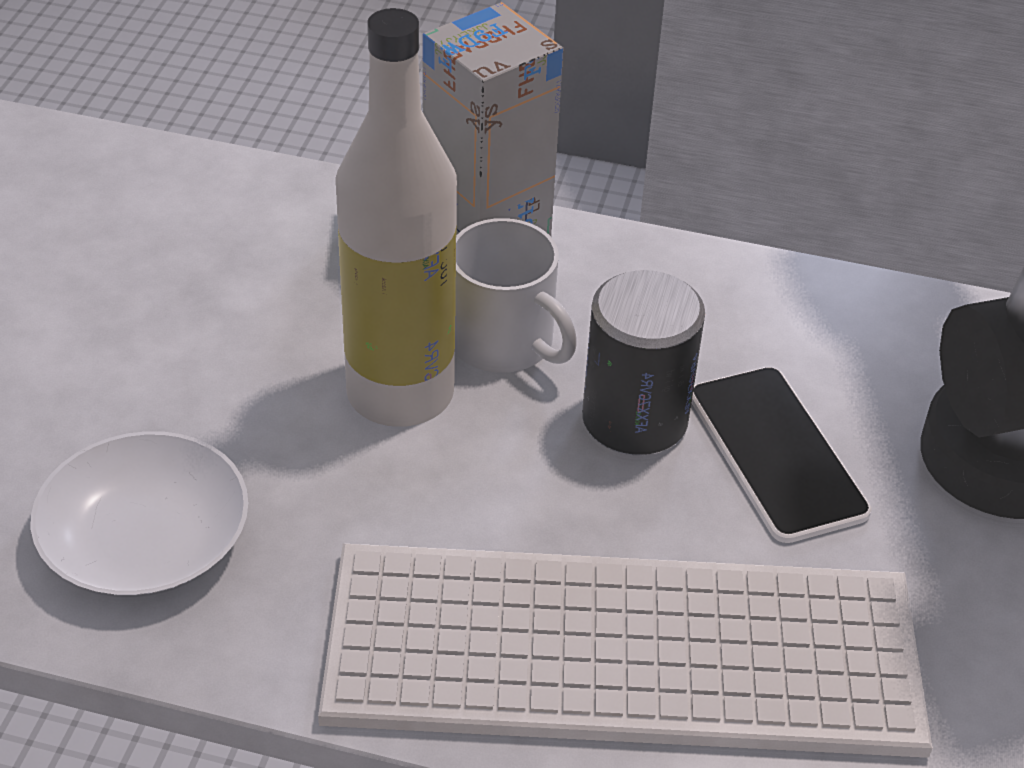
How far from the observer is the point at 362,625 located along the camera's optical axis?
3.377ft

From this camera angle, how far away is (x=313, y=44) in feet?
10.274

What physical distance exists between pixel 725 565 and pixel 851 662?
0.102m

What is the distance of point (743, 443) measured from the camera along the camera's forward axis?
1.158 meters

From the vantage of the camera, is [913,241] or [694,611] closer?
[694,611]

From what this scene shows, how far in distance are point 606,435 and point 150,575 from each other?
0.315m

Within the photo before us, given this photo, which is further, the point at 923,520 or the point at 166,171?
the point at 166,171

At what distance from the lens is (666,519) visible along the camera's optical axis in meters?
1.119

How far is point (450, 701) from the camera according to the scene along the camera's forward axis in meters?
0.993

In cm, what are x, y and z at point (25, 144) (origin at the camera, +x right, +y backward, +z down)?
(-39.5, -137.8, -19.4)

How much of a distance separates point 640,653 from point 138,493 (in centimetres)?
34.8

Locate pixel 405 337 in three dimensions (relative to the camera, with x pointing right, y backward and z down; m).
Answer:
(-0.070, -1.110, -0.030)

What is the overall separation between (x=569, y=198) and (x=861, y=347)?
1.630 metres

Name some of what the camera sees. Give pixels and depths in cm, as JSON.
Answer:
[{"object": "can", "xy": [642, 361], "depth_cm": 109.0}, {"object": "phone", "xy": [779, 455], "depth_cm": 115.2}]

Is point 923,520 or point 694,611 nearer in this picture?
point 694,611

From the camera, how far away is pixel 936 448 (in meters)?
1.134

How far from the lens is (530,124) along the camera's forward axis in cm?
117.7

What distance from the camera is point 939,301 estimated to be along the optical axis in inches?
50.39
